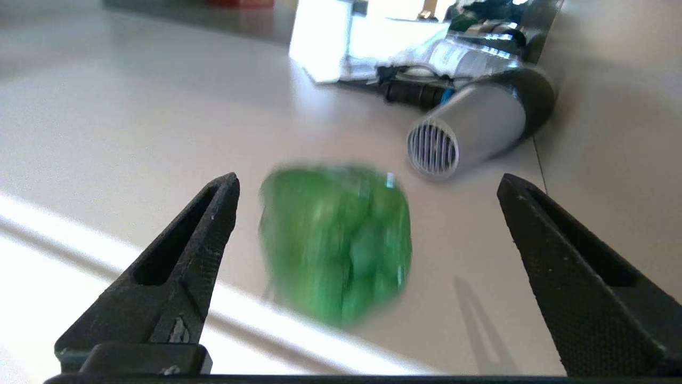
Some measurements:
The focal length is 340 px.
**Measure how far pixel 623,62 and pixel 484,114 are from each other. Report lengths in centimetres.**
11

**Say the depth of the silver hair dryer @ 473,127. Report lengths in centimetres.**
30

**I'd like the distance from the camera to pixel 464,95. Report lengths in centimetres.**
33

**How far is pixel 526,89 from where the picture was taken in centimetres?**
34

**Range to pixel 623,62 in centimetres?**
28

